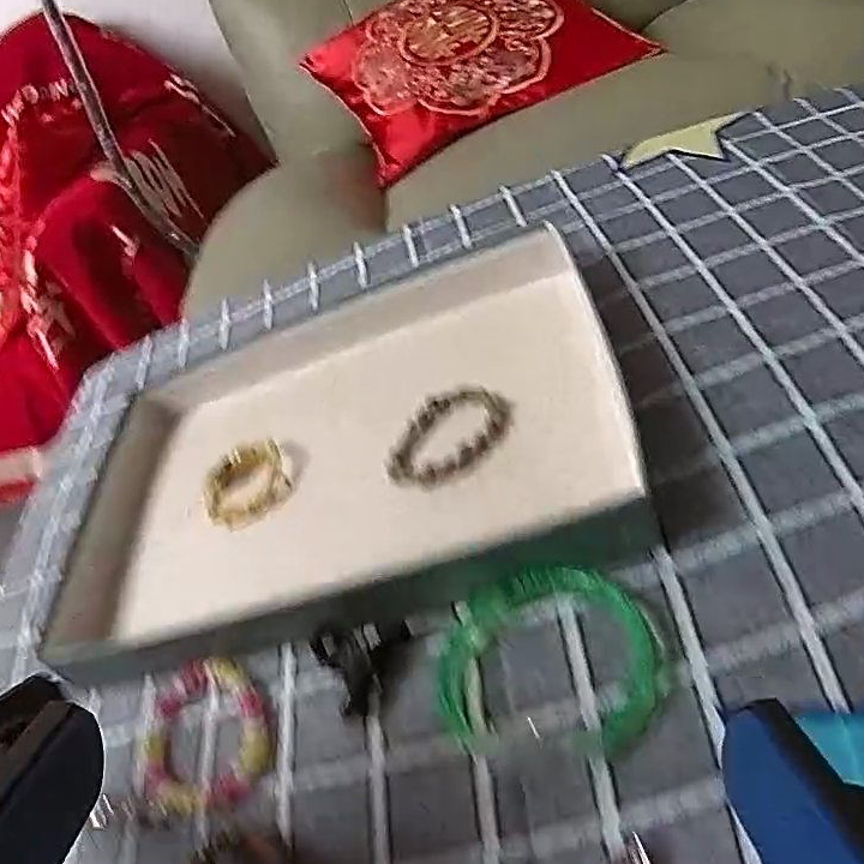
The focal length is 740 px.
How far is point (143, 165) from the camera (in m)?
1.115
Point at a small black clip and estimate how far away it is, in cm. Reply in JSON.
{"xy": [353, 652], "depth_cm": 27.5}
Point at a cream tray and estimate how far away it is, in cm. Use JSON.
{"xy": [160, 587], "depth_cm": 37.0}
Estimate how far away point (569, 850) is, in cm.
20.6
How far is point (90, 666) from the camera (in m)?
0.319
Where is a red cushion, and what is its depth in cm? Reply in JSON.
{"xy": [492, 40], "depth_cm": 85.7}
